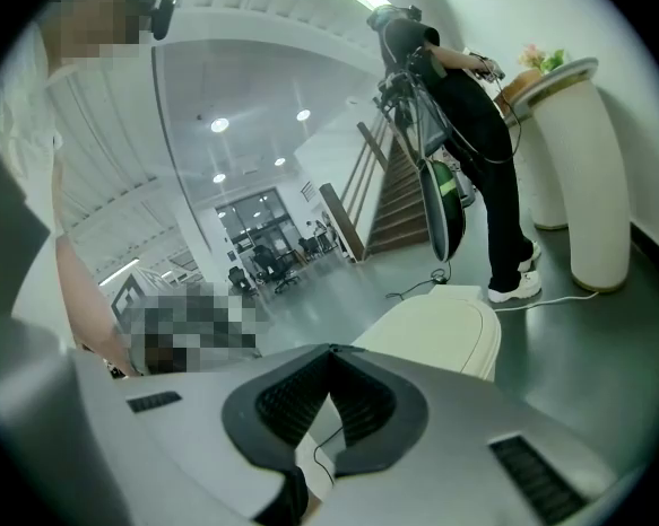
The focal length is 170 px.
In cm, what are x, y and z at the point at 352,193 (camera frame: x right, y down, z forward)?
(39.7, -122.2, 285.5)

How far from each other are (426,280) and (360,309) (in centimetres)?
56.7

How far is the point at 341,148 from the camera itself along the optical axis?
303.0 cm

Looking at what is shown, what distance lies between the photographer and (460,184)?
2.190m

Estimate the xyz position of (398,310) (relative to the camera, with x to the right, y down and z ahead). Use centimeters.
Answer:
(14.7, 10.3, 34.2)

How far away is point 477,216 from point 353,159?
8.114 feet

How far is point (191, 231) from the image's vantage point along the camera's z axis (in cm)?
225.0

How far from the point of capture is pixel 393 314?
339 mm

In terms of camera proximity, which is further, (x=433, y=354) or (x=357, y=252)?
(x=357, y=252)

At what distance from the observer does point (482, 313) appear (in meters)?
0.204

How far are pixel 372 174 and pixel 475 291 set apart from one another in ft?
11.799

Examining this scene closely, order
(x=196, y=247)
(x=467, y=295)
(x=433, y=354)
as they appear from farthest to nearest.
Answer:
(x=196, y=247) → (x=467, y=295) → (x=433, y=354)

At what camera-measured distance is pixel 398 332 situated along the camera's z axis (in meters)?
0.280

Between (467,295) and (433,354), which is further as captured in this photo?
(467,295)

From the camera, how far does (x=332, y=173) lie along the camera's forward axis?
2772 mm

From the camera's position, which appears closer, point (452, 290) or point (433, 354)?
point (433, 354)

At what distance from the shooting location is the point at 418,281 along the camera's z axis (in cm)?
122.5

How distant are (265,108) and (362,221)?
181.80 inches

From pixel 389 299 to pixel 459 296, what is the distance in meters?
1.015

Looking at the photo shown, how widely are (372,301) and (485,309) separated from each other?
1177mm

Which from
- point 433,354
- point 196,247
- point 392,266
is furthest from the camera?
point 196,247

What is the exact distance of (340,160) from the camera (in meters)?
2.934

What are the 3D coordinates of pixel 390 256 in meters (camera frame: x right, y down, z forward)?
(0.797, -0.081, 2.153)
